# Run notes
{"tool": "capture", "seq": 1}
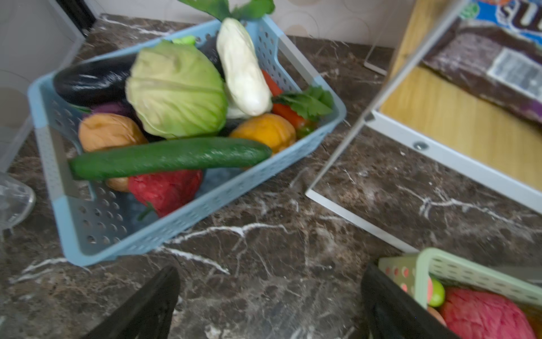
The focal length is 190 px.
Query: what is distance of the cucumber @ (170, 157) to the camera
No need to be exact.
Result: Roughly 0.18 m.
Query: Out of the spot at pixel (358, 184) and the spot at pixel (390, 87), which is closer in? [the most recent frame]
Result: The spot at pixel (390, 87) is closest.
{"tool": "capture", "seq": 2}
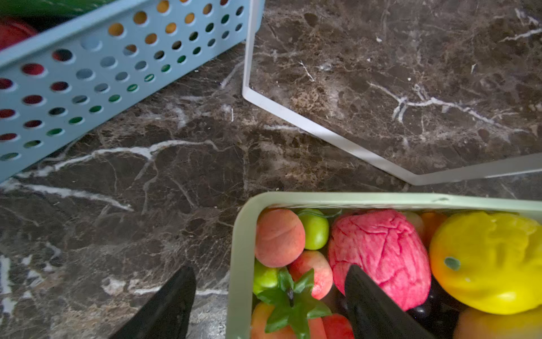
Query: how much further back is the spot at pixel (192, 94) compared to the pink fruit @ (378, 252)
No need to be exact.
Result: 0.06 m farther.
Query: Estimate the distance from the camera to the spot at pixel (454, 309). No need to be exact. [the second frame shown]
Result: Approximately 0.15 m.
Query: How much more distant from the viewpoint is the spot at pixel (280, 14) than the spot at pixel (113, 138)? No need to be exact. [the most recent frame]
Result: 0.05 m.
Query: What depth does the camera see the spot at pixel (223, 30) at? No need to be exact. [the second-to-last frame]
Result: About 0.23 m from the camera.
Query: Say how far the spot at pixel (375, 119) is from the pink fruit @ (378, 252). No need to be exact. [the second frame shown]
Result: About 0.14 m.
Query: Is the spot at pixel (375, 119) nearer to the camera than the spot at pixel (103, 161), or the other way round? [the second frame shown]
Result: The spot at pixel (103, 161), I think.
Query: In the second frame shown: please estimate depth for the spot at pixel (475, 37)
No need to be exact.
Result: Roughly 0.25 m.
